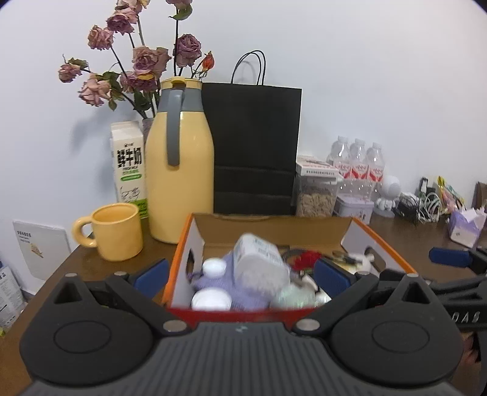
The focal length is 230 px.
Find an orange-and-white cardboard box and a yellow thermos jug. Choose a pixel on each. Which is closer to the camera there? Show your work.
Orange-and-white cardboard box: at (274, 231), depth ≈ 42.9 cm
Yellow thermos jug: at (179, 170), depth ≈ 38.2 cm
Depths: 38.2 < 42.9
Answer: yellow thermos jug
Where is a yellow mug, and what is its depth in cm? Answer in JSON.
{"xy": [117, 231], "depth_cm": 34.0}
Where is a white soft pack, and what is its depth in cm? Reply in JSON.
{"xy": [258, 259], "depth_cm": 26.8}
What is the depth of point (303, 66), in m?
0.55
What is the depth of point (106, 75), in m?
0.40
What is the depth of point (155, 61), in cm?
35.6
